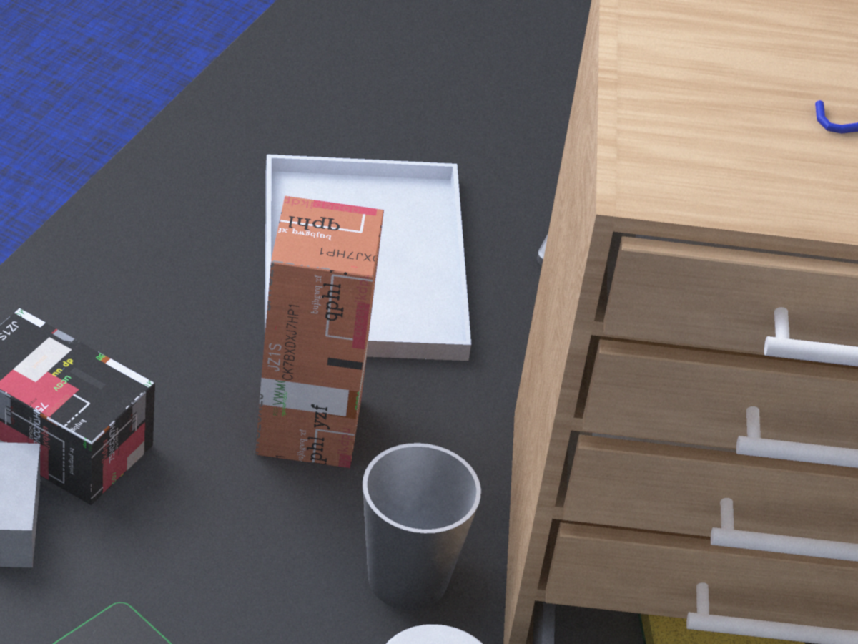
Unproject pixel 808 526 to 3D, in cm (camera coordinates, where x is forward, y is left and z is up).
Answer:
(157.0, -24.4, -13.1)

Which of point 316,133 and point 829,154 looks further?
point 316,133

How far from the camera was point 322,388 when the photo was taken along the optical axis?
1.782m

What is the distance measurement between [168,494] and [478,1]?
2.206 feet

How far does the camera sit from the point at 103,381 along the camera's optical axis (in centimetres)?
178.3

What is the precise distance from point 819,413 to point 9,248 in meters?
1.763

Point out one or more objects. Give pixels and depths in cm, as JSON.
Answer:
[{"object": "cup", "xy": [420, 503], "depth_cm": 175.9}]

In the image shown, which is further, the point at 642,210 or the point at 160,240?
the point at 160,240

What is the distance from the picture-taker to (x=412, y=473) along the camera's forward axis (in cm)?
174.1

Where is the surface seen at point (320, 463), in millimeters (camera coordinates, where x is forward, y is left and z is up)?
(1839, 81, -106)

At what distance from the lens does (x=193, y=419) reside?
73.17 inches

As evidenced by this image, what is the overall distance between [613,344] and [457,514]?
0.997ft

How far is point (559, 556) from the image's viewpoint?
1606mm

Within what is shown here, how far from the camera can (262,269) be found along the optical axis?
6.506 feet

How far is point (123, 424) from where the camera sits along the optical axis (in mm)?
1772

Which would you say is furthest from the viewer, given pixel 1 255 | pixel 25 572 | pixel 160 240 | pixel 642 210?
pixel 1 255

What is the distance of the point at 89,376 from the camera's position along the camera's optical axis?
1.785 metres

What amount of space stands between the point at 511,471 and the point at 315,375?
182 millimetres
